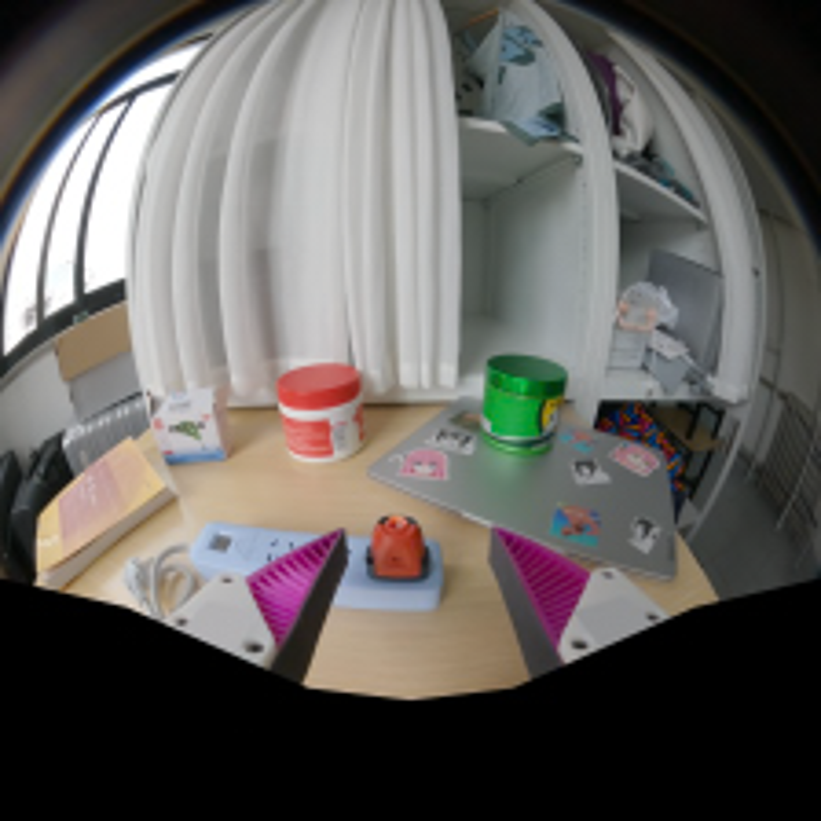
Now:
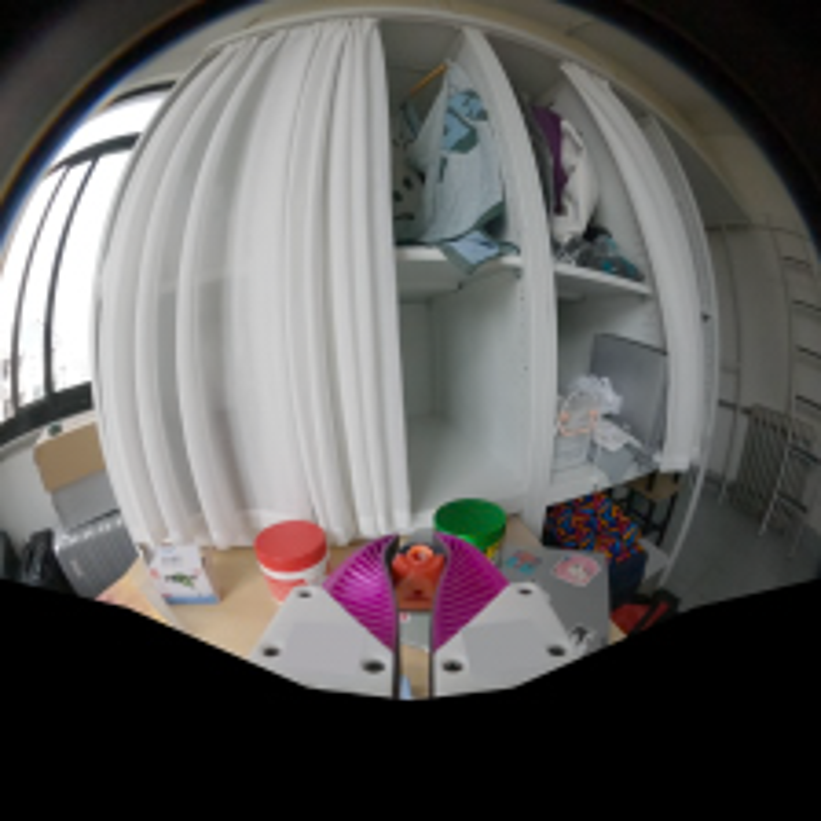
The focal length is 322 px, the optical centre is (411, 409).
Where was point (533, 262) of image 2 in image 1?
[593, 152]
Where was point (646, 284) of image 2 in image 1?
[702, 211]
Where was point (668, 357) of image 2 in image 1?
[724, 279]
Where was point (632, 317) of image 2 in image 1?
[687, 241]
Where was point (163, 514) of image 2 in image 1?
[181, 364]
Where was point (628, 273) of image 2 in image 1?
[685, 195]
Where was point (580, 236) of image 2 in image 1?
[638, 153]
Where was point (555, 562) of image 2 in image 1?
[613, 447]
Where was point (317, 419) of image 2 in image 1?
[366, 247]
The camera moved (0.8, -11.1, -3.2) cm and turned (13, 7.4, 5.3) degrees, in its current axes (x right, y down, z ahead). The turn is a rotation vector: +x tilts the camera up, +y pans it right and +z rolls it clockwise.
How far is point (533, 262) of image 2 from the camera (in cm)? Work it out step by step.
Same point in image 1: (593, 152)
Lens distortion: too large to triangulate
Estimated depth ~ 46.4 cm
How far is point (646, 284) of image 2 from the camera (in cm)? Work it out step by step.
Same point in image 1: (702, 211)
Lens distortion: too large to triangulate
Estimated depth ~ 55.5 cm
